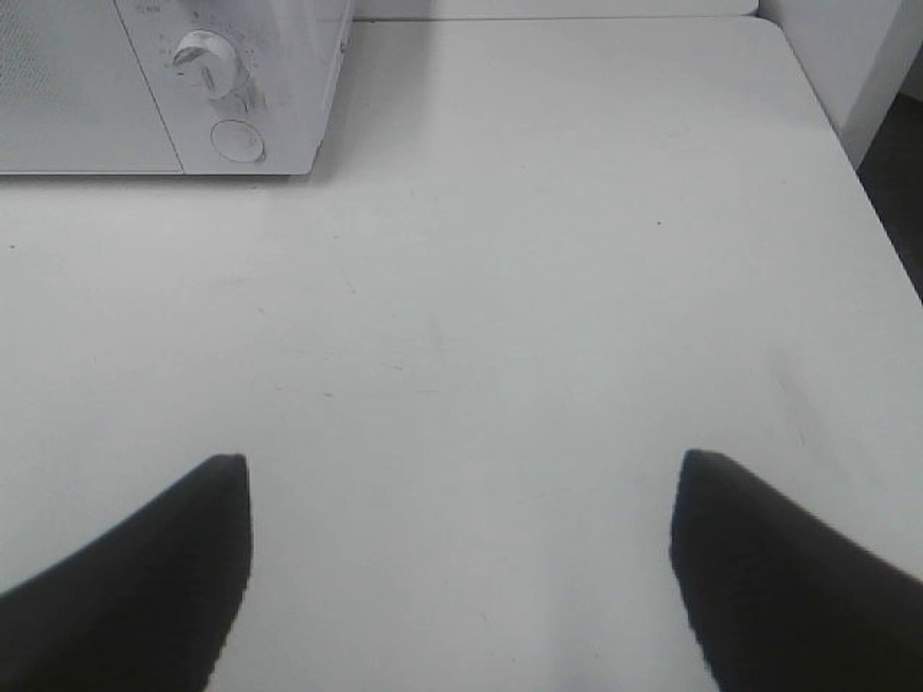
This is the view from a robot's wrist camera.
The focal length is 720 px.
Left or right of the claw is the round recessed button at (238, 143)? left
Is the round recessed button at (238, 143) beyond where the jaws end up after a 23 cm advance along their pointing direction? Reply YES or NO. YES
